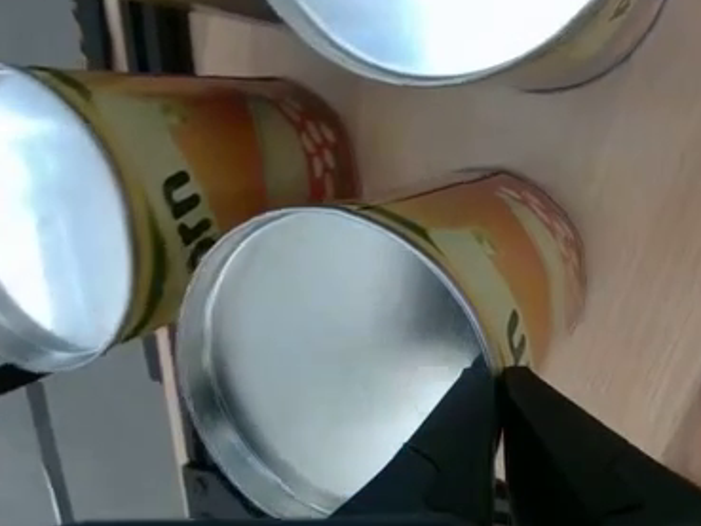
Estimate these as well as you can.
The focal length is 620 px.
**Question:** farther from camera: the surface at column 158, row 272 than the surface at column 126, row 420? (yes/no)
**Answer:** no

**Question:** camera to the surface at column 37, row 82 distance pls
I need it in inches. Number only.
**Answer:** 5.3

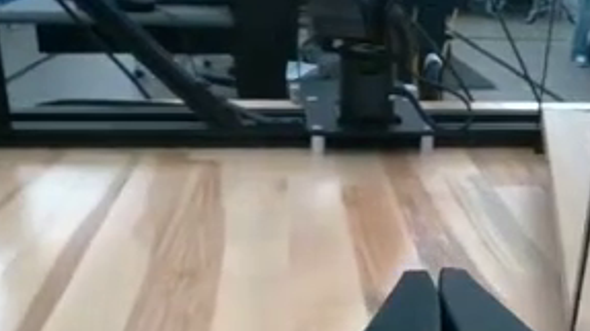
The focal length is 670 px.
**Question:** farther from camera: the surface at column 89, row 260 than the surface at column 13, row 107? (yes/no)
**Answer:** no

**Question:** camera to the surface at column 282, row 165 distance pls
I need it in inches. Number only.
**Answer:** 24.3

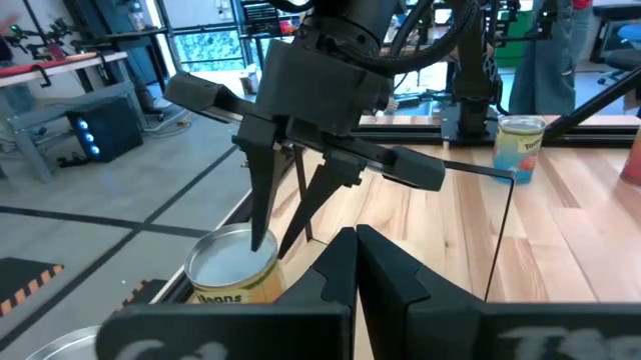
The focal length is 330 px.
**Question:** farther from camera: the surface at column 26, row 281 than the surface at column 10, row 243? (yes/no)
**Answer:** no

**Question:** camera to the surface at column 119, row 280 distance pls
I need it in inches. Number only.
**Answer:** 62.8

